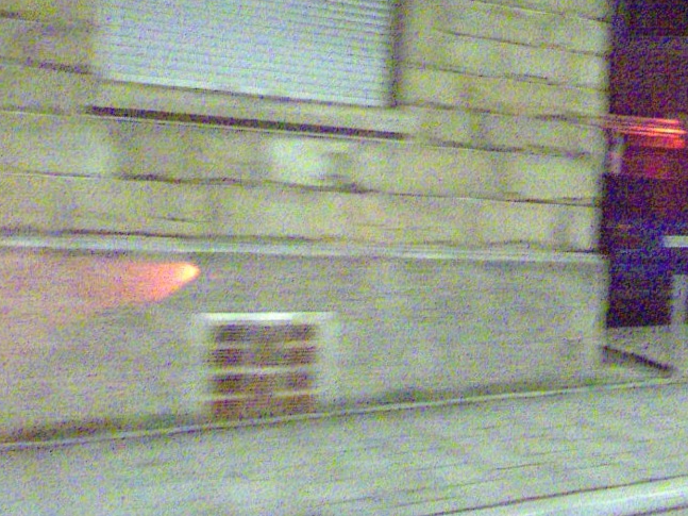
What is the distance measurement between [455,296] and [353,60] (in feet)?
5.13

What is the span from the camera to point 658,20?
63.0 feet

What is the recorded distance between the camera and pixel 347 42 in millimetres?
6649

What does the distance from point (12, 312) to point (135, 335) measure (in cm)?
61

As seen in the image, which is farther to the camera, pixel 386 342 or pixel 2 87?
pixel 386 342

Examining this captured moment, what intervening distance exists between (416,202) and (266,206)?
3.06 ft

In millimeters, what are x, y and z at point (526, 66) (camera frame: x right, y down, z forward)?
(1197, -1212, 6778)

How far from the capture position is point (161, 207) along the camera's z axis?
6134mm

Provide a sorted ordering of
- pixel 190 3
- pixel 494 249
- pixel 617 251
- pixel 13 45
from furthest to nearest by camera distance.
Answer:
1. pixel 617 251
2. pixel 494 249
3. pixel 190 3
4. pixel 13 45

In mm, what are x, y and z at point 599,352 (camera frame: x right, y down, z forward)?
(1925, 699, 7799)

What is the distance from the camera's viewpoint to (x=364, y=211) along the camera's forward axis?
6.50 m

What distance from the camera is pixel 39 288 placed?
595cm

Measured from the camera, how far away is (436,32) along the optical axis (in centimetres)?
657

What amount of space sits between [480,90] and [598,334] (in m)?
2.67

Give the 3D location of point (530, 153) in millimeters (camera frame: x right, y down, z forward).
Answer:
(1215, -652, 6799)

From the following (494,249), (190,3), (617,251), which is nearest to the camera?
(190,3)

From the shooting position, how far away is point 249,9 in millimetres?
6435

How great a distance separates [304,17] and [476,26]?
1.08 metres

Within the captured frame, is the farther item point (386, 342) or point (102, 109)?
point (386, 342)

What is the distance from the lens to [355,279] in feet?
21.2

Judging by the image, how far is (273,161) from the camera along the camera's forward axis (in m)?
6.33

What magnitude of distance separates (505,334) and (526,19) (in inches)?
78.8
